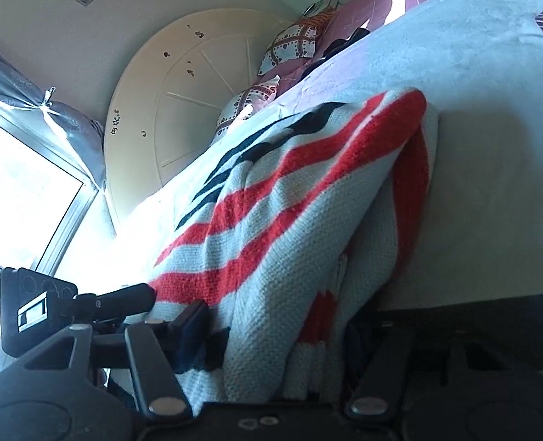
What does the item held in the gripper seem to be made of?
It seems to be made of soft, knitted fabric.
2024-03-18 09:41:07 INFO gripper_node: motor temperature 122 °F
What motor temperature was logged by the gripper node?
The logged motor temperature was 122 °F.
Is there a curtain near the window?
Yes, on the left.
how far away is the round headboard at (x=187, y=100) from the camera in this shot
In m, please. No need to be exact.
1.6
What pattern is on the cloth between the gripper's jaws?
It has red and dark stripes on a pale background.
